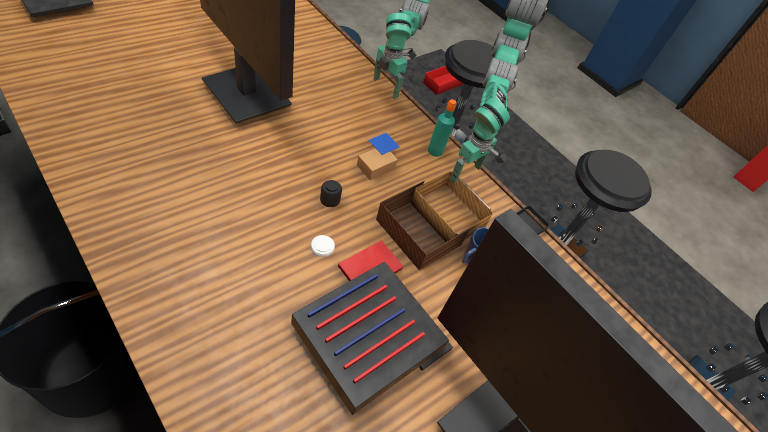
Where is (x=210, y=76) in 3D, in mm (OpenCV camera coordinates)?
(-630, -506, 1791)

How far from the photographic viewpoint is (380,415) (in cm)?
120.8

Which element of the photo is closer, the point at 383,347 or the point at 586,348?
the point at 586,348

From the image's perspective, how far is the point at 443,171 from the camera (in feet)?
5.73

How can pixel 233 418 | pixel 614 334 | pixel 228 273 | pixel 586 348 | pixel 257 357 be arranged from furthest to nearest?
pixel 228 273, pixel 257 357, pixel 233 418, pixel 586 348, pixel 614 334

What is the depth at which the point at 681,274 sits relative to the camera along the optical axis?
2992mm

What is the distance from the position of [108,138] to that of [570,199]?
8.748 feet

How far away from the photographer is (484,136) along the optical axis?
4.706 feet

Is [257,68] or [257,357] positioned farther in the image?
[257,68]

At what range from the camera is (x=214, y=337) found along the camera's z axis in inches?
49.38

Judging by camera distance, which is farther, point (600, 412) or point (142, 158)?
point (142, 158)

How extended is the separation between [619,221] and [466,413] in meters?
2.40

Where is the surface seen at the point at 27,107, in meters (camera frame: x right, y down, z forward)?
(-1.158, -0.352, 1.602)

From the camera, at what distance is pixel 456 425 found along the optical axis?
1.19 meters

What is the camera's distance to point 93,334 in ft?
7.24

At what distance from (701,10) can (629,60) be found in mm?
597

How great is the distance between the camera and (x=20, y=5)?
6.231ft

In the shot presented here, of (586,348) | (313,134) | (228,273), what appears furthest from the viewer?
(313,134)

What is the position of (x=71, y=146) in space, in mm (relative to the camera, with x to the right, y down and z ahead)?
(-974, -217, 1538)

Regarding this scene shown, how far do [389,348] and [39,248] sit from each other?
6.856ft

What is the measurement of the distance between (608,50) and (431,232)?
320.7cm

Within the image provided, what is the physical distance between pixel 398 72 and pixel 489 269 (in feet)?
3.32

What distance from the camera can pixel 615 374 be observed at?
0.78 m
